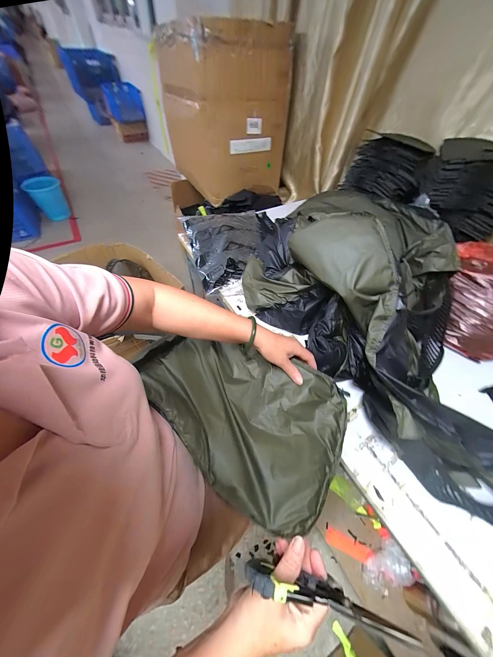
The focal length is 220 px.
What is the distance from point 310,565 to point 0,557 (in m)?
0.328

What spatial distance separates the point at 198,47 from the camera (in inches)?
27.49

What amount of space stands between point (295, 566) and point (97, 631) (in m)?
0.211

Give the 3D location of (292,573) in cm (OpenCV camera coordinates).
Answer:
(5.5, 29.0, 26.1)

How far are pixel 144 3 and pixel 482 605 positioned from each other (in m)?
2.859

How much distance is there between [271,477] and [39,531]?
273 millimetres

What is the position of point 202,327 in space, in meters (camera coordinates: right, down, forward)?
(-0.080, -0.002, 0.400)

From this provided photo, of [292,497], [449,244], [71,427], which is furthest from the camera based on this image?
[449,244]

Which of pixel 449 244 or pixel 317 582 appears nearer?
pixel 317 582

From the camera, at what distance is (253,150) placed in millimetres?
1000

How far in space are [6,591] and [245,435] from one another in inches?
11.38

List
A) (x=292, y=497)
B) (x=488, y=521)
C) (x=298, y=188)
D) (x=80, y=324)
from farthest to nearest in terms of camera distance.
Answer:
(x=298, y=188) → (x=488, y=521) → (x=292, y=497) → (x=80, y=324)

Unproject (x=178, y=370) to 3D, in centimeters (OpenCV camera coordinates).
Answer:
(-15.5, 9.5, 50.2)

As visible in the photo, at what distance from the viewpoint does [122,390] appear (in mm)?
260

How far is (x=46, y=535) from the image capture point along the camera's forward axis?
14.9 cm

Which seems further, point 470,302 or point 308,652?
point 308,652

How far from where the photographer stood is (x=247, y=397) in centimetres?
43.0

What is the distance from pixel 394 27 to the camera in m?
0.700

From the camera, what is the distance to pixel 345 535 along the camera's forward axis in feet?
2.457

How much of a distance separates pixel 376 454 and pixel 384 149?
36.28 inches

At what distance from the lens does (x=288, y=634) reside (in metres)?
0.235

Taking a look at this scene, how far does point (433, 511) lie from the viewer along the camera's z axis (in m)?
0.360

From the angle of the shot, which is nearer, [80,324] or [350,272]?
[80,324]
